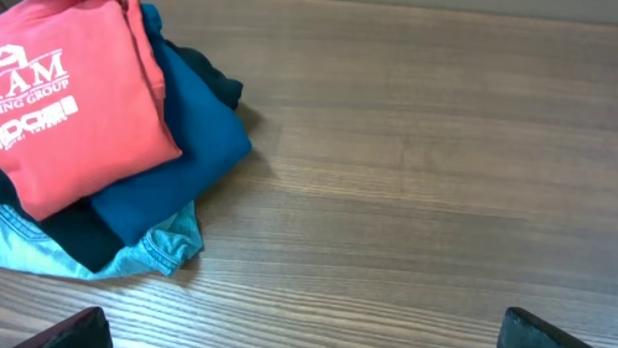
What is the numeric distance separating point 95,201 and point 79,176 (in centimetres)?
3.4

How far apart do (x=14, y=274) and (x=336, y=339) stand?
1.181 ft

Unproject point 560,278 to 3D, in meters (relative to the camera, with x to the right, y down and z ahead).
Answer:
(0.278, 0.115, 0.437)

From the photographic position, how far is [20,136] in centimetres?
36.1

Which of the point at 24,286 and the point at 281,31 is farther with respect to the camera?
the point at 281,31

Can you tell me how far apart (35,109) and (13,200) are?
0.402 feet

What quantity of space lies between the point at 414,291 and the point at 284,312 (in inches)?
5.55

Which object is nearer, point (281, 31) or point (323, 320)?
point (323, 320)

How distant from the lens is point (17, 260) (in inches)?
16.91

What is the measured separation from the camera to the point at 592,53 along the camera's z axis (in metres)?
0.624

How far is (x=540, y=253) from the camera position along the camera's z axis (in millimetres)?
452

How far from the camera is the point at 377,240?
0.458 meters

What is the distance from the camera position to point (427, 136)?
0.538m

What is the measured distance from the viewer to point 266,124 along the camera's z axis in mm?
547

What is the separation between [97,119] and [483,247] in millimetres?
423

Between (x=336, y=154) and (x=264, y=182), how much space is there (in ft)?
0.328

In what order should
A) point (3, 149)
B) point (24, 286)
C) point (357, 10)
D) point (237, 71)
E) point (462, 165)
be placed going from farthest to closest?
point (357, 10) > point (237, 71) > point (462, 165) > point (24, 286) > point (3, 149)

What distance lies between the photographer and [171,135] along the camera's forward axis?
0.415m

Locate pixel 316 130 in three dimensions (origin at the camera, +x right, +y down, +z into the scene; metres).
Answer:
(0.010, -0.058, 0.542)

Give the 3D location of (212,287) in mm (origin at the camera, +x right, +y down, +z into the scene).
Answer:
(-104, 123, 428)

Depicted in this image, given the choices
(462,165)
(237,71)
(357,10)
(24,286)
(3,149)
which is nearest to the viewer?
(3,149)

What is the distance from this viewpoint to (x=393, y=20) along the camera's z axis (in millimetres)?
660

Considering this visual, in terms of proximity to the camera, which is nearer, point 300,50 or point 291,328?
point 291,328
